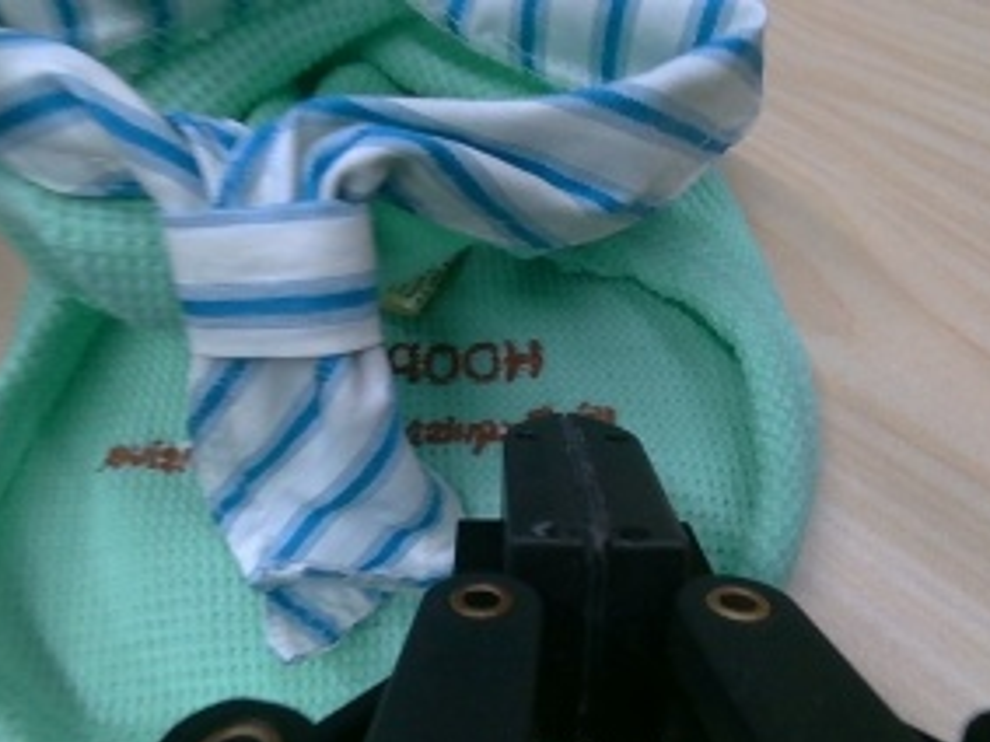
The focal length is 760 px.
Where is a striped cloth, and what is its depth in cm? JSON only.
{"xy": [533, 173], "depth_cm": 11.8}
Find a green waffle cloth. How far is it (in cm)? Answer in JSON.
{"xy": [85, 607], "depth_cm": 11.9}
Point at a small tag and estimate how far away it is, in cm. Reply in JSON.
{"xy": [411, 295], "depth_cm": 14.6}
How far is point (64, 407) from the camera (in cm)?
14.1
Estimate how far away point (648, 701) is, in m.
0.075
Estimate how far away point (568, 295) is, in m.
0.148
